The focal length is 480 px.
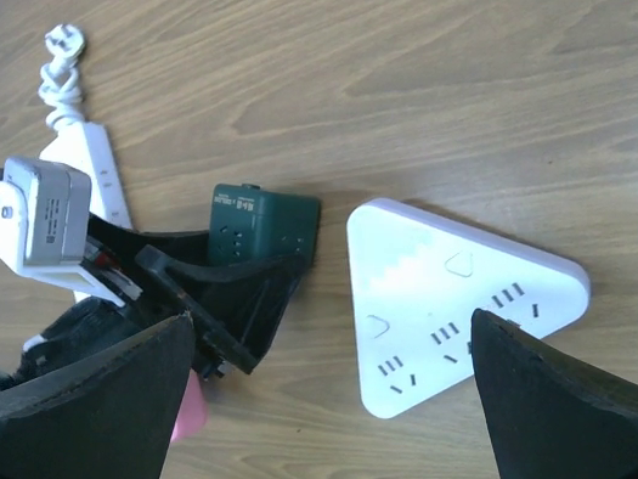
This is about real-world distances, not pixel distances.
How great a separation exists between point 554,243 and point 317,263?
0.16 m

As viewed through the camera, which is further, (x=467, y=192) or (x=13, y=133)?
(x=13, y=133)

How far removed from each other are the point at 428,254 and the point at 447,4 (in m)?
0.15

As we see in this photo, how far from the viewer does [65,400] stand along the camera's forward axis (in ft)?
0.28

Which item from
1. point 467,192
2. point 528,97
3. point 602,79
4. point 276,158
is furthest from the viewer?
point 276,158

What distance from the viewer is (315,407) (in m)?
0.36

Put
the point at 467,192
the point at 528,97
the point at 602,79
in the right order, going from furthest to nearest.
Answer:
the point at 467,192 → the point at 528,97 → the point at 602,79

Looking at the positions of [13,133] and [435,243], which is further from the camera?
[13,133]

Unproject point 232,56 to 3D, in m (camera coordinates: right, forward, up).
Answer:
(-0.068, 0.394, 0.146)

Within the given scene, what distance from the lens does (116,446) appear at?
10.1 centimetres

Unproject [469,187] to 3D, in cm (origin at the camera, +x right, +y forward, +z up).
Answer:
(9.2, 28.8, 3.1)

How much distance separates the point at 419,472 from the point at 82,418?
281 mm

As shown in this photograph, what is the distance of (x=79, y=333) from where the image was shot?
0.813ft

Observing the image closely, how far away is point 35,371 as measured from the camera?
23.2 cm

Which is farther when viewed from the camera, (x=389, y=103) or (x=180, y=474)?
(x=180, y=474)

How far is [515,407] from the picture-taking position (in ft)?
0.34

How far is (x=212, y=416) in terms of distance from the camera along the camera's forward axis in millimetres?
429

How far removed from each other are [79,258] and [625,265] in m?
0.27

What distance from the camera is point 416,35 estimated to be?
304 mm

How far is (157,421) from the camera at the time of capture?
121mm

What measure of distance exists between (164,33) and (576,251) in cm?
38.3

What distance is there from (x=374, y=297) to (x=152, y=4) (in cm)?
34.7

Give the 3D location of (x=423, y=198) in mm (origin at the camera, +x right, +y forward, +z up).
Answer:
(67, 306, 26)
